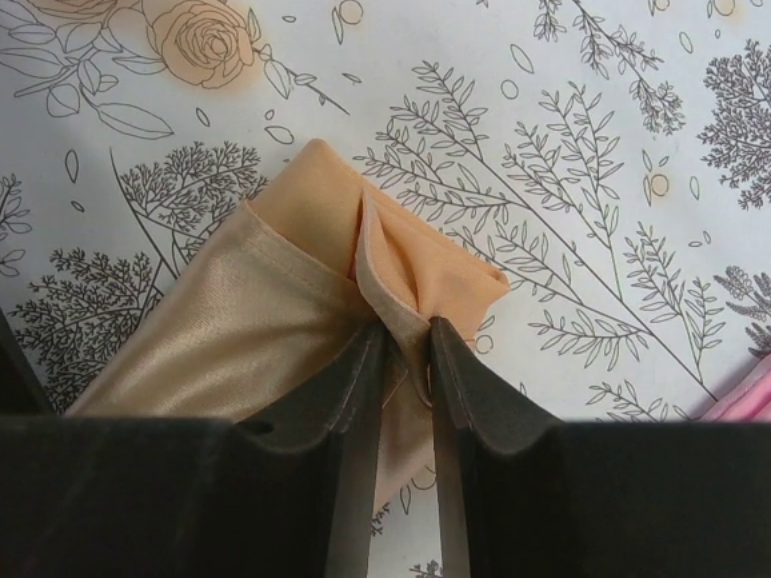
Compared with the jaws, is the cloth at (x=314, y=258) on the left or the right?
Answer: left
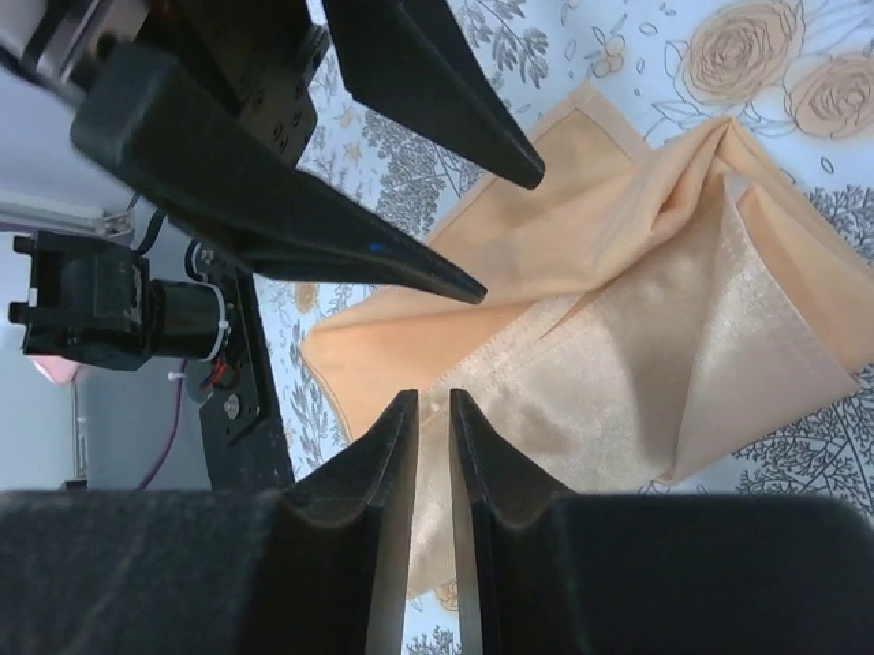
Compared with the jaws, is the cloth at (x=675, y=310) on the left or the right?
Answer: right
